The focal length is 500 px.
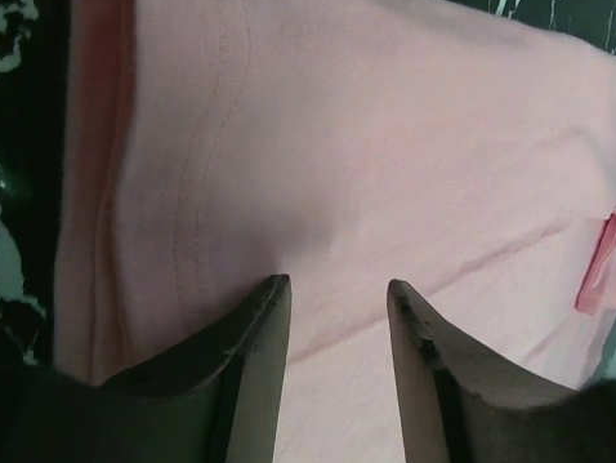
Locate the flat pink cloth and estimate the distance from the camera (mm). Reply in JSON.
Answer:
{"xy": [370, 142], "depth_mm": 166}

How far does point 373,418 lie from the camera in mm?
231

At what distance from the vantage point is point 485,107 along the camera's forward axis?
210mm

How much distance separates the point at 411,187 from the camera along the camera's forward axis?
0.627ft

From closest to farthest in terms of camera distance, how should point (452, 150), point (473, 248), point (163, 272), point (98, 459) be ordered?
point (98, 459)
point (163, 272)
point (452, 150)
point (473, 248)

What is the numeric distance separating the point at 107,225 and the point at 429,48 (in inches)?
4.58

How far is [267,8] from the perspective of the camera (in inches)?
4.70

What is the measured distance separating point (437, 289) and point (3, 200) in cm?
18.2

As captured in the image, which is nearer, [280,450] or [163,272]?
[163,272]

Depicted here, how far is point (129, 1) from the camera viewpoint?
10.0cm

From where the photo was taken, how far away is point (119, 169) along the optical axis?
0.110m

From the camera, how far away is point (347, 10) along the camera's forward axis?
13.5 centimetres

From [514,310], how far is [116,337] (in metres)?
0.271

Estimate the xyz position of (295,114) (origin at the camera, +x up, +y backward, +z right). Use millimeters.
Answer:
(32, -138, -3)

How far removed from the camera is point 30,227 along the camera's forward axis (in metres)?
0.103

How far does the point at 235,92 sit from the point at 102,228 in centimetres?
4.4

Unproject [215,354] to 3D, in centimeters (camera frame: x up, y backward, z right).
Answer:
(-2.1, -8.8, -1.6)

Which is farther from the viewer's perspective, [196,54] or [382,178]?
[382,178]
